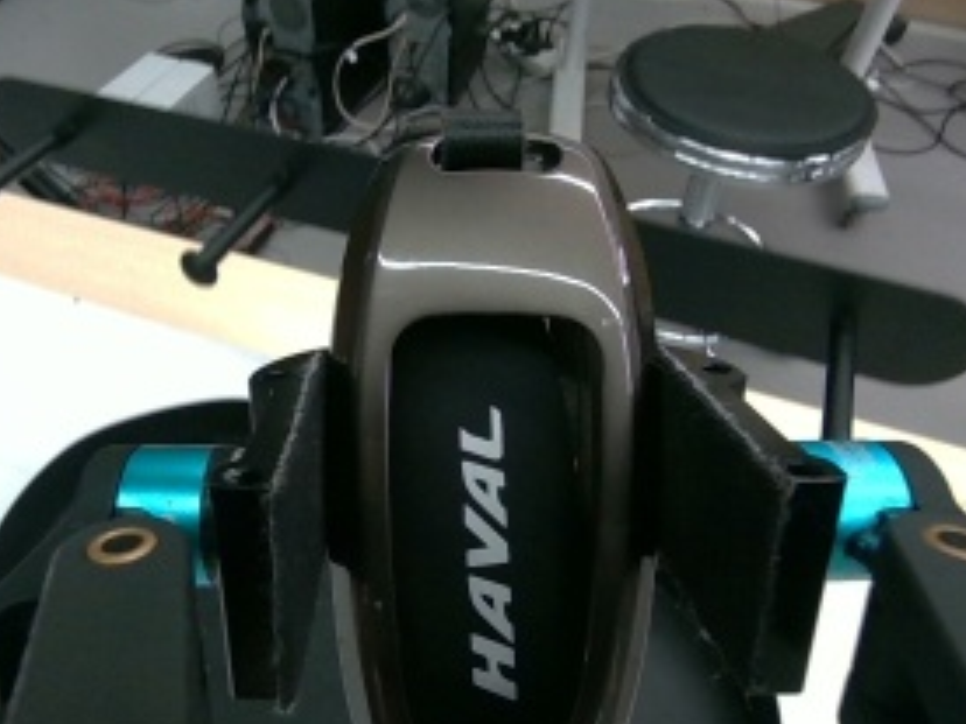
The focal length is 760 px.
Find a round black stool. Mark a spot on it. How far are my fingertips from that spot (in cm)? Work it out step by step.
Where the fingertips would meet: pixel (468, 424), depth: about 11.2 cm
Round black stool: pixel (733, 96), depth: about 92.5 cm
Forward = object depth - fingertip depth = 92.5 - 11.2 = 81.3 cm
Right of the fingertips: about 38.8 cm
Down from the fingertips: about -35.4 cm
Distance = sqrt(forward^2 + right^2 + down^2) = sqrt(81.3^2 + 38.8^2 + (-35.4)^2) = 96.8 cm
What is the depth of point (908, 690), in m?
0.06
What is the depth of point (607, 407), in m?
0.08
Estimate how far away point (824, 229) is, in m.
1.61
